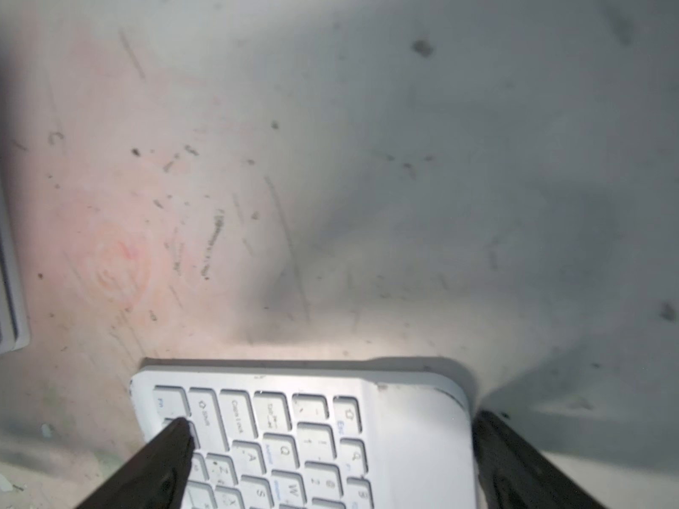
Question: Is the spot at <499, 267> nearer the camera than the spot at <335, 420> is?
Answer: Yes

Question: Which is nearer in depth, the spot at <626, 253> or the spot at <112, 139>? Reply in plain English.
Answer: The closer one is the spot at <626, 253>.

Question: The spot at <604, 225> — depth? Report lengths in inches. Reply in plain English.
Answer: I'd estimate 3.0 in.

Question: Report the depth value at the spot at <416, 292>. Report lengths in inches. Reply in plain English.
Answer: Approximately 3.7 in.

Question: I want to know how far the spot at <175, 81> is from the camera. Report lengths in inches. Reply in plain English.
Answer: Looks like 4.0 in.

